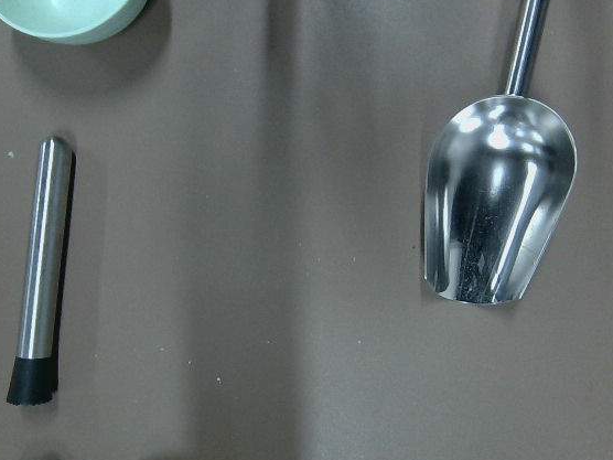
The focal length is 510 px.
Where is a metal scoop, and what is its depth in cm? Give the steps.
Location: (503, 158)
Edge pixels: (450, 121), (574, 170)
Size in pixels = √((574 - 450)² + (170 - 121)²) = 133 px
Physical size ≈ 8.7 cm
Distance = focal length × physical size / size in pixels = 510 × 8.7 / 133 = 33.4 cm
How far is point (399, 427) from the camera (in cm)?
38.3
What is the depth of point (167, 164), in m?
0.404
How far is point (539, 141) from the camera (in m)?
0.341
